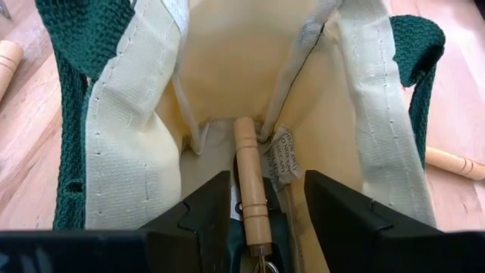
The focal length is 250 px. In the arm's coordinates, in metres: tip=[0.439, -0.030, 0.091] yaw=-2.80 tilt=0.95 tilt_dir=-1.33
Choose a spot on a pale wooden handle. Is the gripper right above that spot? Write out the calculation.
Pale wooden handle: pixel (16, 49)
Where the gripper would land: (249, 214)
Gap right in the picture ≈ -0.202 m
Gap up in the picture ≈ 0.137 m
Picture right, in the arm's axes = (cos(yaw), sin(yaw)) = (cos(-2.80), sin(-2.80)) = (-0.942, -0.335)
Picture up, in the arm's axes = (-sin(yaw), cos(yaw)) = (0.335, -0.942)
Move = gap right × picture right + gap up × picture up = -0.202 × (-0.942, -0.335) + 0.137 × (0.335, -0.942) = (0.236, -0.061) m
New position = tip + move = (0.439, -0.030) + (0.236, -0.061) = (0.675, -0.091) m
Distance to move = √(0.236² + (-0.061)²) = 0.244 m
Lined up (within 0.02 m)? 0.244 ≥ 0.02, so no
